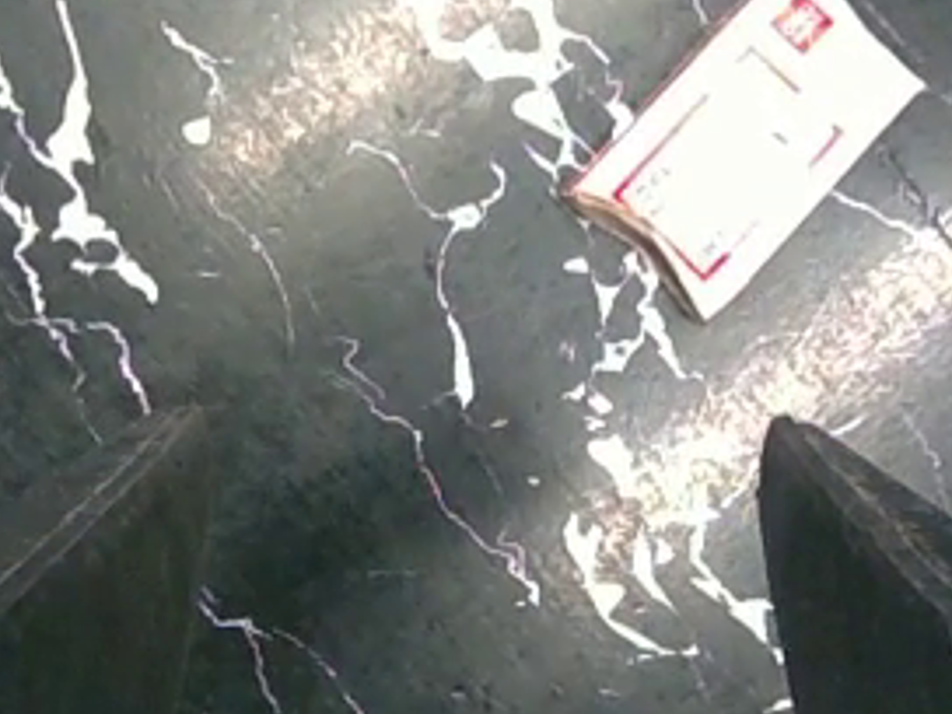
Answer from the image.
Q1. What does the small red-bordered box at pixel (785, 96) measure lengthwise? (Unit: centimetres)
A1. 6.4 centimeters

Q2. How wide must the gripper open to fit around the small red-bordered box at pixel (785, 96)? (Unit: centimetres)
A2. 3.9 centimeters

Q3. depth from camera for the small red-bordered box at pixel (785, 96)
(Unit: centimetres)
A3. 28.0 centimeters

